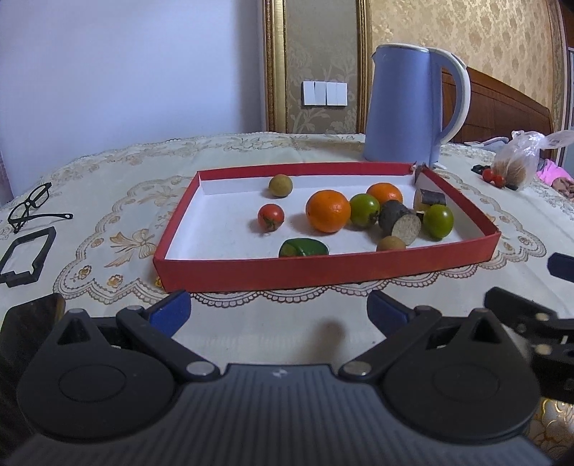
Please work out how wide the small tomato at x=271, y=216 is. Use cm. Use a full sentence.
The span of the small tomato at x=271, y=216 from edge to edge is 2.7 cm.
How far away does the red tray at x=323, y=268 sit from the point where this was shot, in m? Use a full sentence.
The range from the camera to the red tray at x=323, y=268 is 0.191 m.
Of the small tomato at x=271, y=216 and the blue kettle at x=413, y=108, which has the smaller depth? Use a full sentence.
Between the small tomato at x=271, y=216 and the blue kettle at x=413, y=108, the one that comes first in depth is the small tomato.
